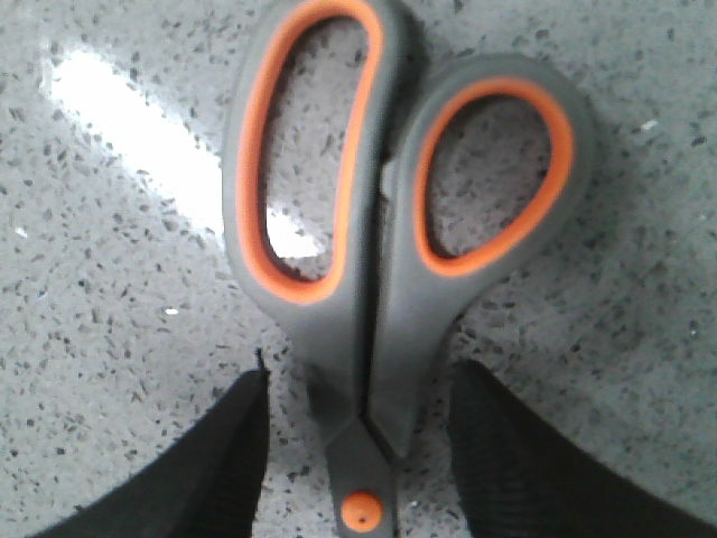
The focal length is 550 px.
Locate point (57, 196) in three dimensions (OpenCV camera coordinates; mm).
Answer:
(-72, -14, 131)

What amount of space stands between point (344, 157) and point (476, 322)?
0.169 feet

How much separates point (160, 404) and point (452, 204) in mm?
88

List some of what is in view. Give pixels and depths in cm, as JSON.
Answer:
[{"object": "scissors", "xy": [387, 259], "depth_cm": 12.3}]

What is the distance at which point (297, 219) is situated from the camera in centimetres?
13.0

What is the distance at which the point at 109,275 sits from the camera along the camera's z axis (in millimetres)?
134

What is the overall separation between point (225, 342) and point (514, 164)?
8.2 cm

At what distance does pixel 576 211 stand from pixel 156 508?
0.105m

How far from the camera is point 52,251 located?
0.134 meters

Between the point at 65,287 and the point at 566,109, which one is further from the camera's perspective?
the point at 65,287

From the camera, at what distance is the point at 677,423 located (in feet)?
0.451

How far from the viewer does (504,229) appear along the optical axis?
0.404ft

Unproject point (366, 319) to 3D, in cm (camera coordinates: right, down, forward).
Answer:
(0.1, 1.4, 12.7)

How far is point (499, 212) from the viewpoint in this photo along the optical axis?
12.9cm

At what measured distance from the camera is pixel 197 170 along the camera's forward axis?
0.129 meters

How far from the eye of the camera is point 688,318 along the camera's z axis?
133mm

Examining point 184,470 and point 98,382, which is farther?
point 98,382

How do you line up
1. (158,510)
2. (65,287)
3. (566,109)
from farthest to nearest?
(65,287) → (566,109) → (158,510)
